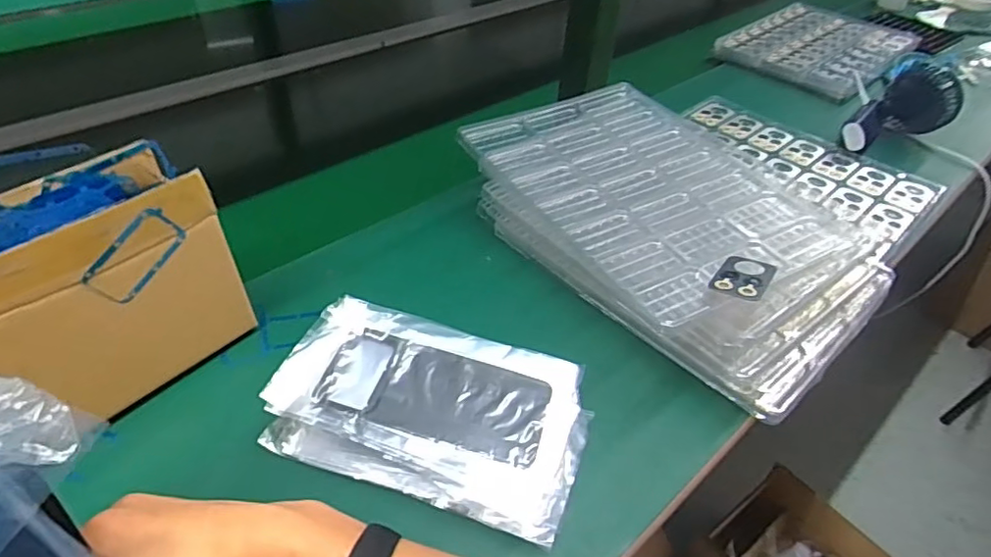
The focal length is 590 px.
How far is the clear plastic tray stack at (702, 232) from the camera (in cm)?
57.1
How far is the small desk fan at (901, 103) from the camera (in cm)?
74.1
